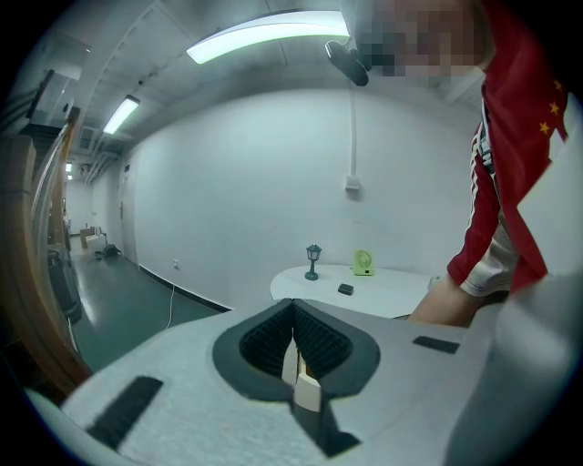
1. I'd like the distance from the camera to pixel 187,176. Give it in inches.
48.6 in
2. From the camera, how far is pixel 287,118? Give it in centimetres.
96.4 cm
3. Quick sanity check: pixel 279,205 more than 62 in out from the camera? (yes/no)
no
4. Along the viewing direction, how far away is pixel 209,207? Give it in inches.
47.2 in
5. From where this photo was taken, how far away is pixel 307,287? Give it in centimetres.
65.1 cm
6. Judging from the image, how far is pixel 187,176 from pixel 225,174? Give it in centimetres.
56.2 cm
